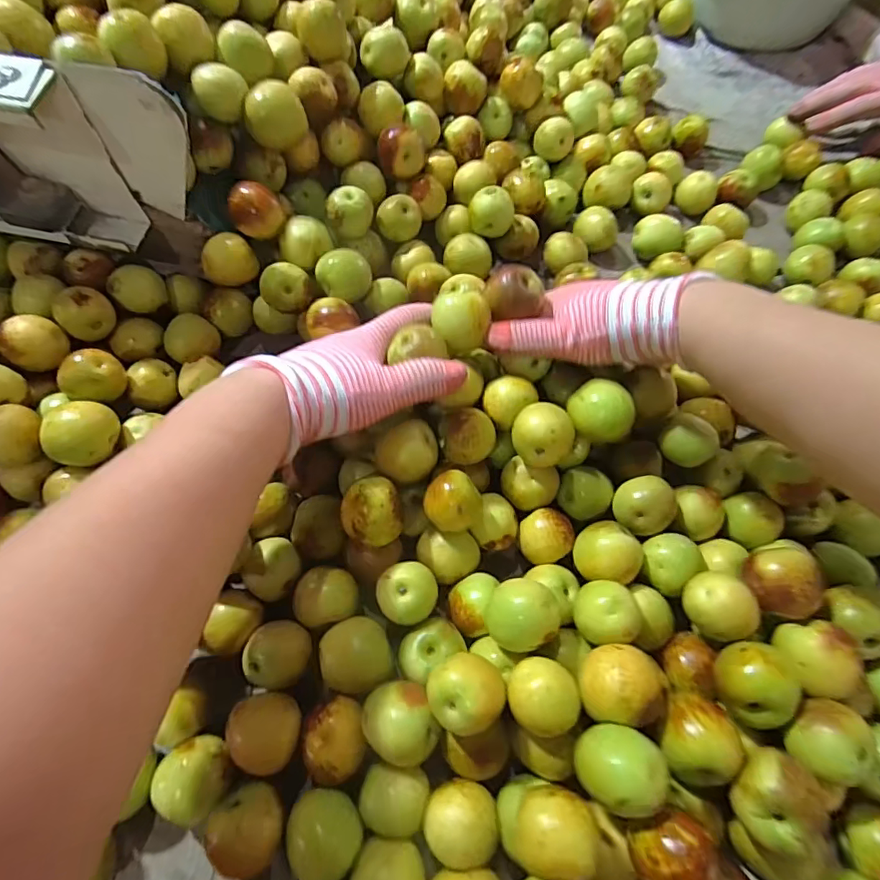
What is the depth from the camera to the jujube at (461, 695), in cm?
28.6
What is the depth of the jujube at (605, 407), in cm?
35.6
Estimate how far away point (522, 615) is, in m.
0.29
